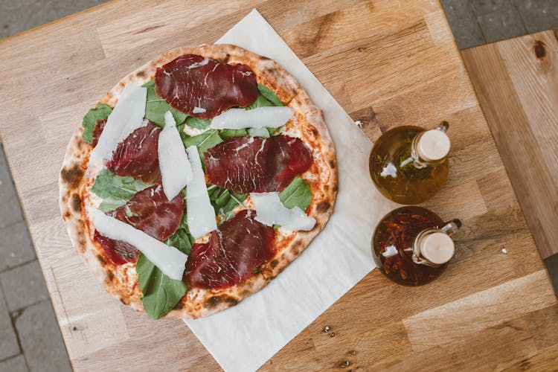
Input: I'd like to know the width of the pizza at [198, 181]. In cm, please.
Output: approx. 30.1cm
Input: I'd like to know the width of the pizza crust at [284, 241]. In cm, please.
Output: approx. 30.0cm
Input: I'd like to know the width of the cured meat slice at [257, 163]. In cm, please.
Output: approx. 6.0cm
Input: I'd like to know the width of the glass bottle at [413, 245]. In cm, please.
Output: approx. 7.8cm
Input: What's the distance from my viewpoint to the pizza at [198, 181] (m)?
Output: approx. 0.666m
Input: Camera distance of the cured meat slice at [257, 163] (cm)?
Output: approx. 65.6cm
